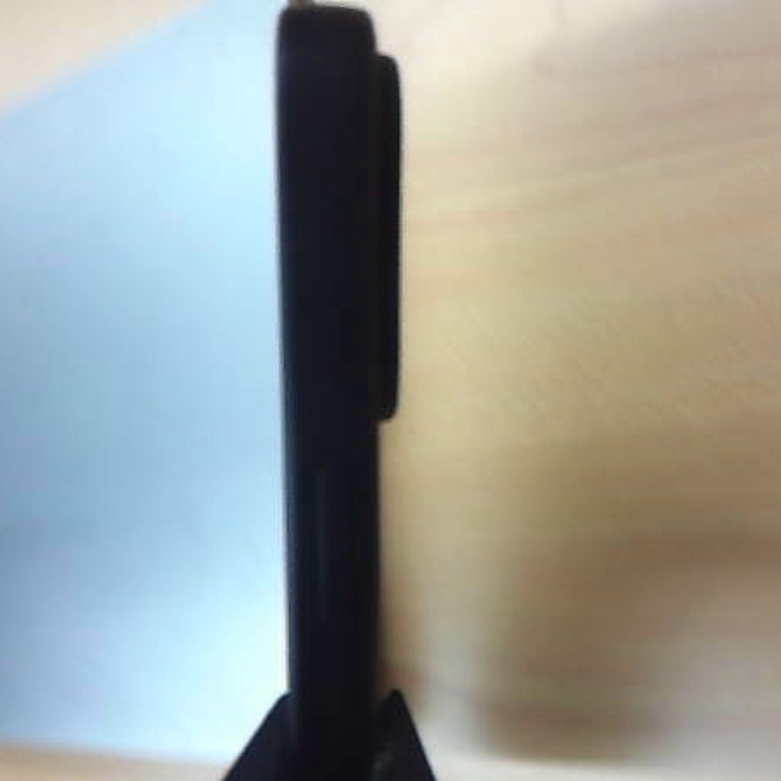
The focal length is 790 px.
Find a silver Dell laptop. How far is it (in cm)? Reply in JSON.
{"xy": [69, 401], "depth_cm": 26.2}
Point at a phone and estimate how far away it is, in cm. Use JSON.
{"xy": [337, 88], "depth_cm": 7.4}
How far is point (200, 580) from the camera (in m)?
0.23
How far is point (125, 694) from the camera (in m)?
0.24
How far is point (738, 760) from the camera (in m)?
0.17
